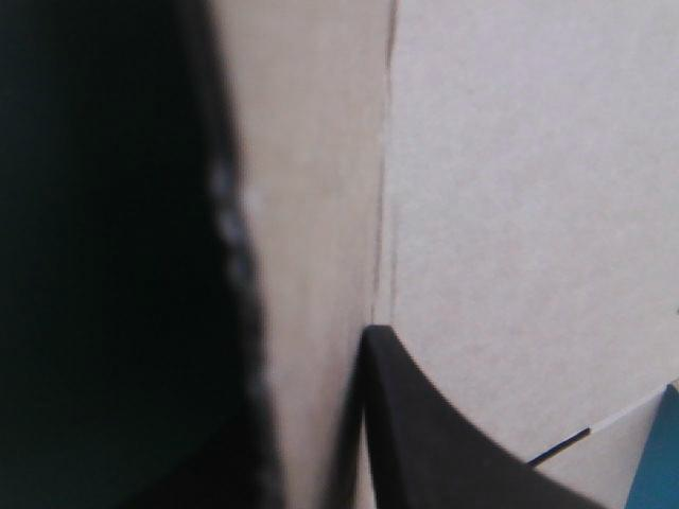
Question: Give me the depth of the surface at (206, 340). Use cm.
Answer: 11.9

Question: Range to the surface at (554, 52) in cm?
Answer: 14.1

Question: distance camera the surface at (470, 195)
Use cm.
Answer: 14.5

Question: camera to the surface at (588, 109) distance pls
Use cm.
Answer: 15.7

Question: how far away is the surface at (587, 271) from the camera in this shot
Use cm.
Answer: 19.1

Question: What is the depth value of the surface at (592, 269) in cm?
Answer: 19.2

